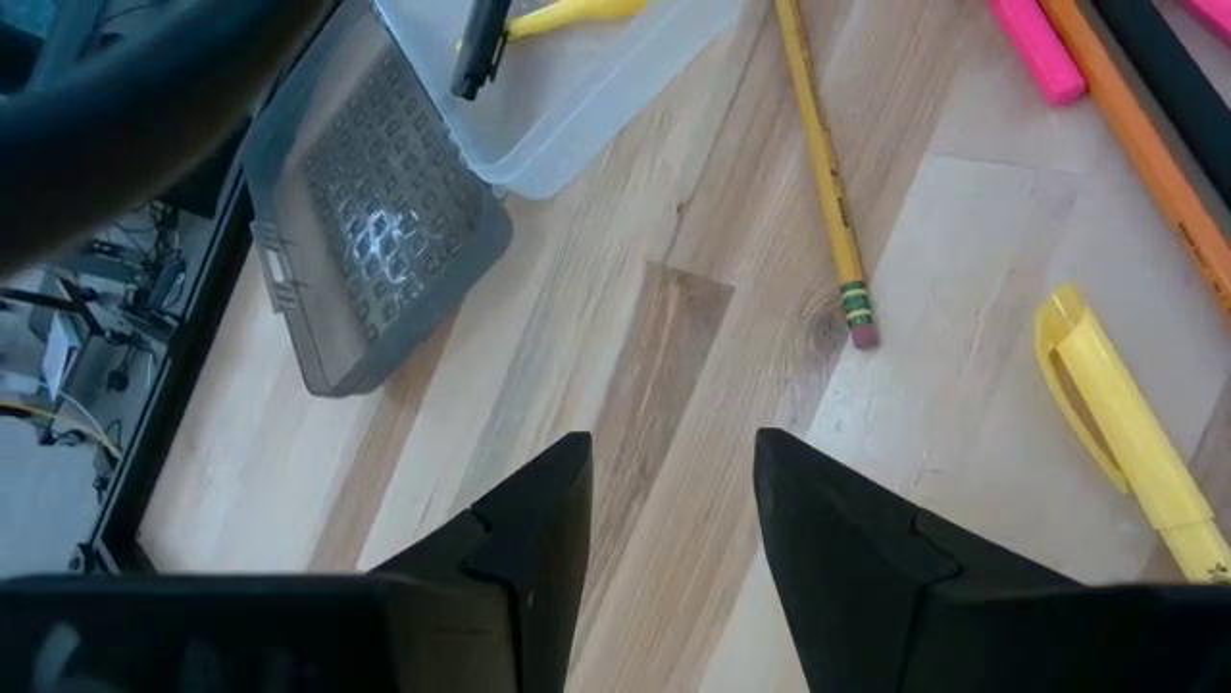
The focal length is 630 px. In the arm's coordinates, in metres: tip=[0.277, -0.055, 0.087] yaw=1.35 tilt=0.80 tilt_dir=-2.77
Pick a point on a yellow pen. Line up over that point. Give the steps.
Yellow pen: at (1130, 445)
Where the gripper would land: (819, 493)
Offset right in the image ≈ 0.078 m
Offset up in the image ≈ 0.007 m
Image right, in the arm's axes = (cos(yaw), sin(yaw)) = (cos(1.35), sin(1.35)) = (0.219, 0.976)
Image up, in the arm's axes = (-sin(yaw), cos(yaw)) = (-0.976, 0.219)
Move = offset right × image right + offset up × image up = 0.078 × (0.219, 0.976) + 0.007 × (-0.976, 0.219) = (0.010, 0.078) m
Goal = tip + move = (0.277, -0.055) + (0.010, 0.078) = (0.287, 0.023) m
Length of the move = √(0.010² + 0.078²) = 0.079 m
Lined up before the move (within 0.02 m)? 0.079 ≥ 0.02, so no
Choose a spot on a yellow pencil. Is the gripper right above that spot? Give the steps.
Yellow pencil: at (856, 301)
Where the gripper would land: (819, 493)
Offset right in the image ≈ 0.020 m
Offset up in the image ≈ 0.058 m
Image right, in the arm's axes = (cos(yaw), sin(yaw)) = (cos(1.35), sin(1.35)) = (0.219, 0.976)
Image up, in the arm's axes = (-sin(yaw), cos(yaw)) = (-0.976, 0.219)
Move = offset right × image right + offset up × image up = 0.020 × (0.219, 0.976) + 0.058 × (-0.976, 0.219) = (-0.052, 0.032) m
Goal = tip + move = (0.277, -0.055) + (-0.052, 0.032) = (0.225, -0.023) m
Length of the move = √((-0.052)² + 0.032²) = 0.061 m
Lined up (within 0.02 m)? 0.061 ≥ 0.02, so no
